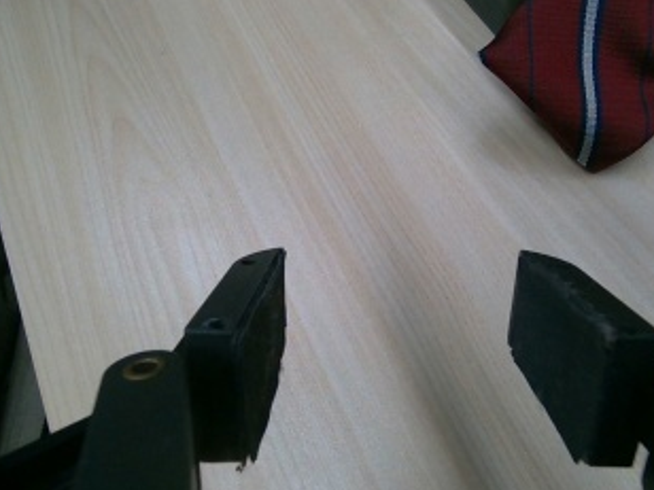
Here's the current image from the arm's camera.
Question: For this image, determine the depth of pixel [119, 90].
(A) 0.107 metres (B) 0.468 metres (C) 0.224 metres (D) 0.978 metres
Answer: C

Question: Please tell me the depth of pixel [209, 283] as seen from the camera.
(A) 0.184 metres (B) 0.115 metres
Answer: A

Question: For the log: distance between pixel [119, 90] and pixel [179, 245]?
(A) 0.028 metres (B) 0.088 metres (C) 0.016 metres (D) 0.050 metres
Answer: B

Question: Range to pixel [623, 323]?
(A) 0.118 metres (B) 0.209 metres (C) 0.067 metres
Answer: C

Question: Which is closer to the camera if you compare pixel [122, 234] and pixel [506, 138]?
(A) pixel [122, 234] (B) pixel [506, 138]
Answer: B

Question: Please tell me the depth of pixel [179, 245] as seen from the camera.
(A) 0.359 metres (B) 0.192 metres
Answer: B

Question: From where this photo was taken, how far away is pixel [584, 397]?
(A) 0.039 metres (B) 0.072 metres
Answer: B

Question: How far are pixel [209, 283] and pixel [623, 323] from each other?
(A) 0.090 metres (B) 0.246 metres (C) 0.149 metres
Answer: C

